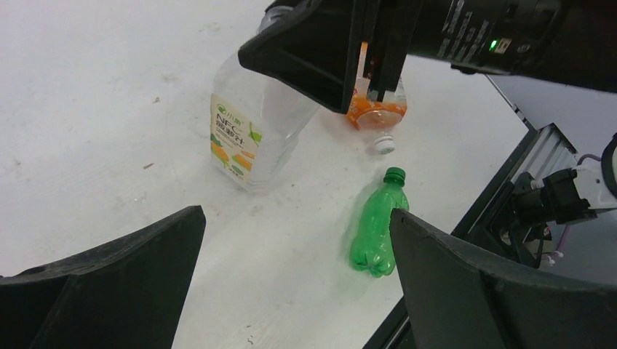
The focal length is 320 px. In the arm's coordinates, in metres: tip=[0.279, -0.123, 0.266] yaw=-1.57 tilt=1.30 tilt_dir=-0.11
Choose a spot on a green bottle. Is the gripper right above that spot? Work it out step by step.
Green bottle: pixel (371, 256)
Going straight down, the gripper lands at: (219, 270)
Error right in the image ≈ 0.177 m
Error up in the image ≈ 0.022 m
Image right, in the arm's axes = (cos(yaw), sin(yaw)) = (cos(-1.57), sin(-1.57)) = (0.001, -1.000)
Image up, in the arm's axes = (-sin(yaw), cos(yaw)) = (1.000, 0.001)
Move = error right × image right + error up × image up = 0.177 × (0.001, -1.000) + 0.022 × (1.000, 0.001) = (0.022, -0.177) m
Target = tip + move = (0.279, -0.123) + (0.022, -0.177) = (0.301, -0.300) m
Length of the move = √(0.022² + (-0.177)²) = 0.178 m
Lined up (within 0.02 m)? 0.178 ≥ 0.02, so no
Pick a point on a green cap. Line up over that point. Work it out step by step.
Green cap: pixel (395, 174)
Going straight down, the gripper lands at: (219, 270)
Error right in the image ≈ 0.234 m
Error up in the image ≈ 0.148 m
Image right, in the arm's axes = (cos(yaw), sin(yaw)) = (cos(-1.57), sin(-1.57)) = (0.001, -1.000)
Image up, in the arm's axes = (-sin(yaw), cos(yaw)) = (1.000, 0.001)
Move = error right × image right + error up × image up = 0.234 × (0.001, -1.000) + 0.148 × (1.000, 0.001) = (0.148, -0.234) m
Target = tip + move = (0.279, -0.123) + (0.148, -0.234) = (0.427, -0.357) m
Length of the move = √(0.148² + (-0.234)²) = 0.277 m
Lined up before moving (within 0.02 m)? 0.277 ≥ 0.02, so no
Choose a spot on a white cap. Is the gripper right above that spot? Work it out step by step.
White cap: pixel (384, 142)
Going straight down, the gripper lands at: (219, 270)
Error right in the image ≈ 0.214 m
Error up in the image ≈ 0.194 m
Image right, in the arm's axes = (cos(yaw), sin(yaw)) = (cos(-1.57), sin(-1.57)) = (0.001, -1.000)
Image up, in the arm's axes = (-sin(yaw), cos(yaw)) = (1.000, 0.001)
Move = error right × image right + error up × image up = 0.214 × (0.001, -1.000) + 0.194 × (1.000, 0.001) = (0.194, -0.214) m
Target = tip + move = (0.279, -0.123) + (0.194, -0.214) = (0.473, -0.337) m
Length of the move = √(0.194² + (-0.214)²) = 0.289 m
Lined up (within 0.02 m)? 0.289 ≥ 0.02, so no
